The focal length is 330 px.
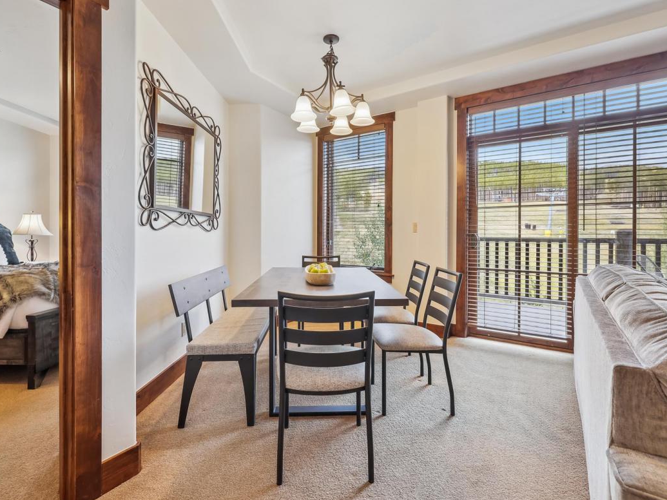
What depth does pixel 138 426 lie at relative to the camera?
190 centimetres

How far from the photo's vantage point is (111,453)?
143 centimetres

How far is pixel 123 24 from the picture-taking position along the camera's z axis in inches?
56.0

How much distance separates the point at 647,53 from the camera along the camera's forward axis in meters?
2.64

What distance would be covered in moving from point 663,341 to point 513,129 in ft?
9.91

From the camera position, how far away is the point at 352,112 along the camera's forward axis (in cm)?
221

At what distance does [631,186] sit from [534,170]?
2.42 feet

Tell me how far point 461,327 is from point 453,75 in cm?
255

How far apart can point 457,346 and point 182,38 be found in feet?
11.7

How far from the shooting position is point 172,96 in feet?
7.93

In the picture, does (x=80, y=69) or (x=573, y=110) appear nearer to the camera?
(x=80, y=69)

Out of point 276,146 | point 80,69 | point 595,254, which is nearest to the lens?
point 80,69

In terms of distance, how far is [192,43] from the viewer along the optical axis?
2476 mm

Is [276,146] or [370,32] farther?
[276,146]

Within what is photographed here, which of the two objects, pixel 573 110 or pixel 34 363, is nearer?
pixel 34 363

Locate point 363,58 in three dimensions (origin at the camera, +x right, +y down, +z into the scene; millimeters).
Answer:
(274, -1743, 2977)

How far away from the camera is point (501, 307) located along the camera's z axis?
3.44 metres

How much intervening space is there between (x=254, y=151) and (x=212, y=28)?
141 cm

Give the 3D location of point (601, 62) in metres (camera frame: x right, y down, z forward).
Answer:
(2.24, -1.57, 2.78)

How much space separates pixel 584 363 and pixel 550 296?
5.69 feet

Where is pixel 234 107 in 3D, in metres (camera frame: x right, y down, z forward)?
(-1.11, -1.60, 3.65)

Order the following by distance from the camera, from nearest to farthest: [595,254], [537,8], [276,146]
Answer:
[537,8], [595,254], [276,146]

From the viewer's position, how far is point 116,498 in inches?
54.2
